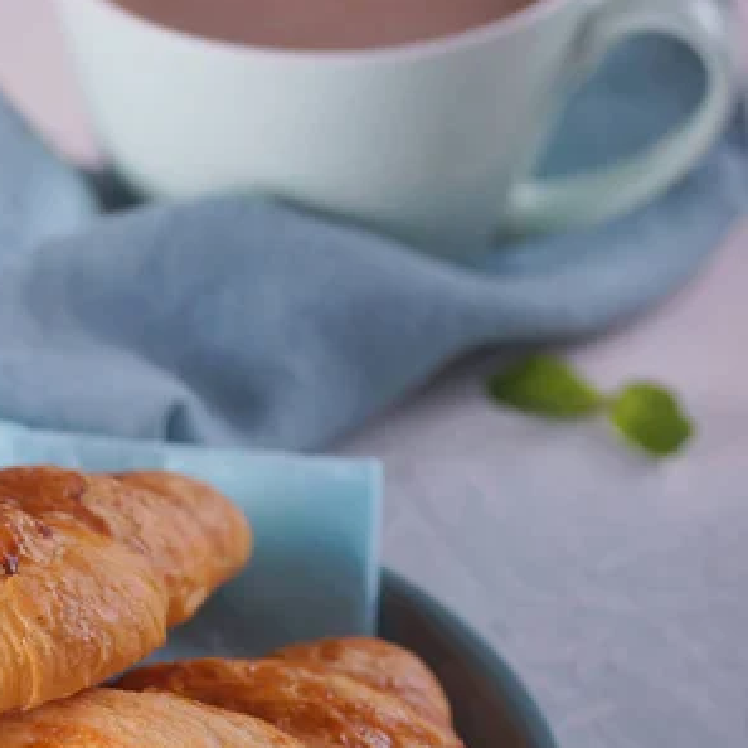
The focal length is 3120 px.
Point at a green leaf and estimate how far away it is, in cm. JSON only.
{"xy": [545, 389], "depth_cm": 82.9}
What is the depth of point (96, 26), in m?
0.808
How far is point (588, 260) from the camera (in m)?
0.873
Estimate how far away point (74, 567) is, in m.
0.588
